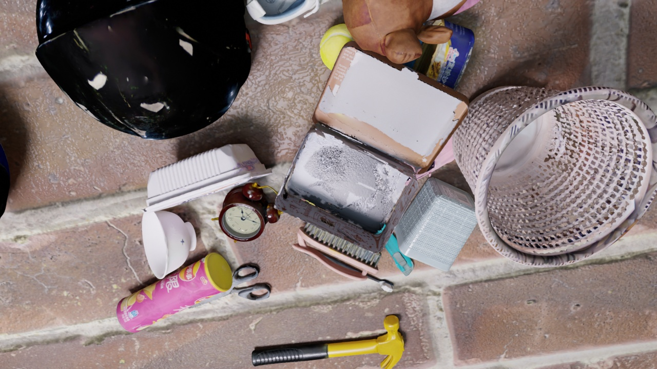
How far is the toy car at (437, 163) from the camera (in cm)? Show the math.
Opposite edges: (404, 184), (452, 139)
True size: about 10.2 cm
Size in pixels = sqrt((452 - 404)^2 + (184 - 139)^2) = 66 px
Focal length: about 470 px
Distance from the camera = focal length * true size / size in pixels = 470 * 10.2 / 66 = 72.6 cm
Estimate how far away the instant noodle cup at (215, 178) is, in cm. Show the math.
Opposite edges: (144, 211), (270, 169)
True size: about 19.9 cm
Size in pixels = sqrt((270 - 144)^2 + (211 - 169)^2) = 133 px
Distance from the camera = focal length * true size / size in pixels = 470 * 19.9 / 133 = 70.3 cm
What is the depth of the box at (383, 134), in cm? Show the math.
Opposite edges: (409, 68), (331, 233)
True size: about 25.4 cm
Size in pixels = sqrt((409 - 331)^2 + (233 - 68)^2) = 183 px
Distance from the camera = focal length * true size / size in pixels = 470 * 25.4 / 183 = 65.2 cm
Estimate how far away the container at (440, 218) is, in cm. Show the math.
Opposite edges: (458, 188), (415, 260)
True size: about 13.2 cm
Size in pixels = sqrt((458 - 415)^2 + (260 - 188)^2) = 84 px
Distance from the camera = focal length * true size / size in pixels = 470 * 13.2 / 84 = 73.9 cm
